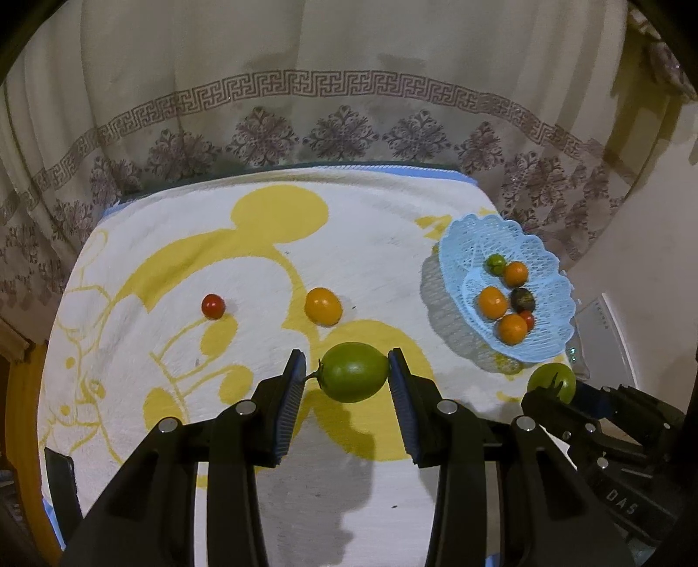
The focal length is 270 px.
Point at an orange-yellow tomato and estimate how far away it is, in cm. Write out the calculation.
Pixel: (323, 305)
Edge pixels: (304, 301), (342, 312)
Span in pixels = sqrt((342 - 304)^2 + (312 - 301)^2) = 40 px
Actual span: about 4.2 cm
Distance from the camera = focal length * actual span / span in pixels = 270 * 4.2 / 40 = 28.4 cm
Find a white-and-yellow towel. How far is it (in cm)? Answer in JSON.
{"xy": [166, 271], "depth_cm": 31.0}
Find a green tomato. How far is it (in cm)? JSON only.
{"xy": [354, 371], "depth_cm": 10.8}
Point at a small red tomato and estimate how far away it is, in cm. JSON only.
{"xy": [213, 305], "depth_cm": 27.9}
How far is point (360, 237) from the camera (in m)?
0.37
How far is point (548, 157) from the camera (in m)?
0.42
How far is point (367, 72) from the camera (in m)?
0.34
